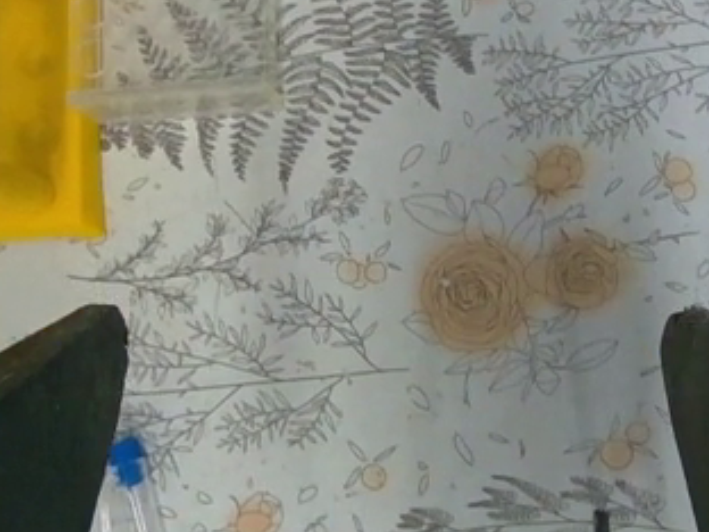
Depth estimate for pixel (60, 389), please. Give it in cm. About 12.4 cm.
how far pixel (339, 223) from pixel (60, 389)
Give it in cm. About 25.9 cm.
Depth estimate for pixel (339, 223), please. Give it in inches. About 15.0 in.
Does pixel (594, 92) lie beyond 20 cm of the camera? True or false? True.
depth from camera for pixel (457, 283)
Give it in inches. About 14.6 in.
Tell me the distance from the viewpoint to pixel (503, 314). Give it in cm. About 36.8 cm.
